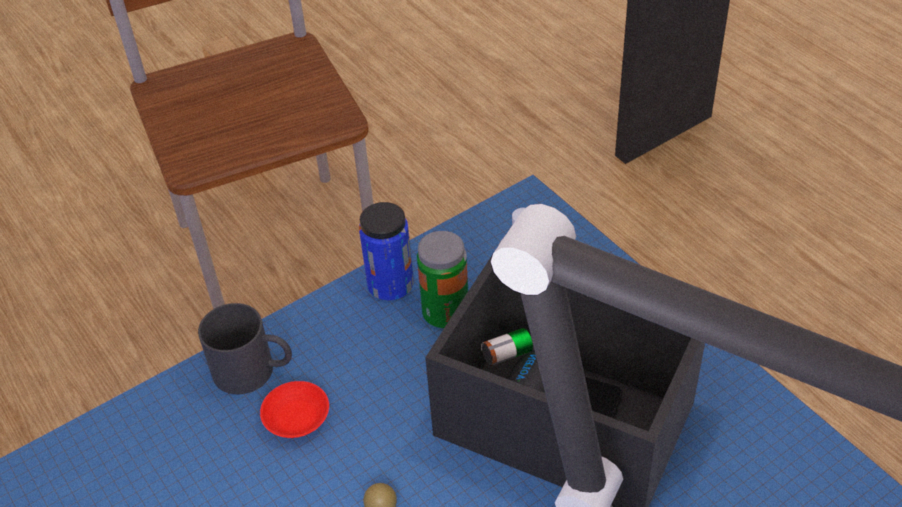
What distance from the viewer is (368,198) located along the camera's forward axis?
2.487m

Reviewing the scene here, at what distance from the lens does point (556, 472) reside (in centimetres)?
142.4

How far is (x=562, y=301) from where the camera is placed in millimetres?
1098

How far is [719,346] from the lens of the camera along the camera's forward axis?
1008mm

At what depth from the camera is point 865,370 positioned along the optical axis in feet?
3.152

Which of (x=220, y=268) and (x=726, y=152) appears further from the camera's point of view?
(x=726, y=152)

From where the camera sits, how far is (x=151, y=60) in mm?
3334

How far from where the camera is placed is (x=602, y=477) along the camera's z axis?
1.286 meters

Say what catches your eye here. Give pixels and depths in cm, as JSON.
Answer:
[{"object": "jar", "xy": [386, 251], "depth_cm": 159.6}]

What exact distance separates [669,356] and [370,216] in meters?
0.465

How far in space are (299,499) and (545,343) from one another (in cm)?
49.0

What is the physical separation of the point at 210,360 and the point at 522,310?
437mm

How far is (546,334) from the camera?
3.668 feet

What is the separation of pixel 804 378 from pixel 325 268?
1833mm

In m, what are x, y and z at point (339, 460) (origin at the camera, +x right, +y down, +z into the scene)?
(-0.149, 0.277, 1.487)

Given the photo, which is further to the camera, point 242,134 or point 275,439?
point 242,134

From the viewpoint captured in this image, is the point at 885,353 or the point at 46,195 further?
the point at 46,195

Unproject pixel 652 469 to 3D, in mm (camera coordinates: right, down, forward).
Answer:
(241, 259, 1332)
